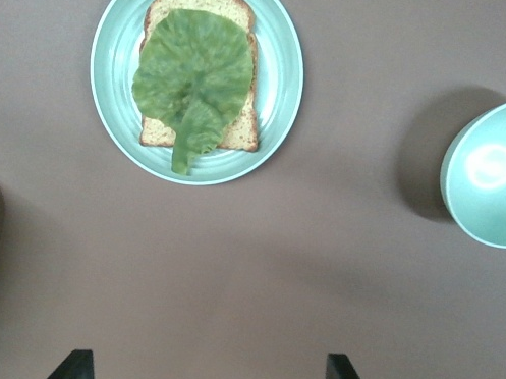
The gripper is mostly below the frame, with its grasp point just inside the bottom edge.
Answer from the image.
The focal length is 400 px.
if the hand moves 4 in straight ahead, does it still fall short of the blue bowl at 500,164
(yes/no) yes
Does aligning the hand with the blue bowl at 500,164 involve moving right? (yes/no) yes
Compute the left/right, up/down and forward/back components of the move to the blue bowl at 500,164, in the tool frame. 10.6 in to the right, 4.0 in up and 9.0 in forward
